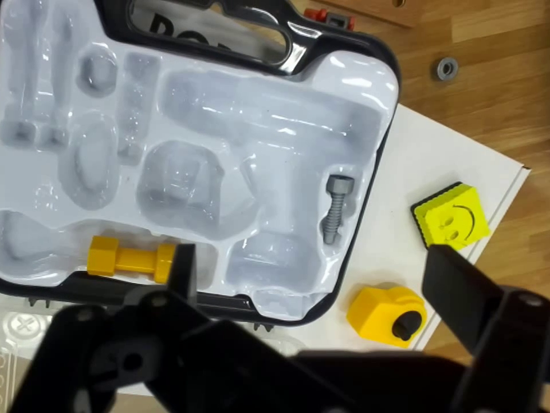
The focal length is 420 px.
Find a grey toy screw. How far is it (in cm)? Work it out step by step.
Location: (339, 187)
Edge pixels: (323, 234), (343, 176)
Size in the image = √((343 − 323)² + (234 − 176)²) = 61 px
Actual size ≈ 4.8 cm
Distance from the camera = focal length × actual size / size in the image = 420 × 4.8 / 61 = 33.0 cm
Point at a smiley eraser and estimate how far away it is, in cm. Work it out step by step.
Location: (448, 213)
Edge pixels: (420, 231), (480, 207)
Size in the image = √((480 − 420)² + (231 − 207)²) = 65 px
Actual size ≈ 5.4 cm
Distance from the camera = focal length × actual size / size in the image = 420 × 5.4 / 65 = 34.9 cm
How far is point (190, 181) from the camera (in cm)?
33.5
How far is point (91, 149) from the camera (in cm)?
30.1
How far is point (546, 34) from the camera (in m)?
0.467
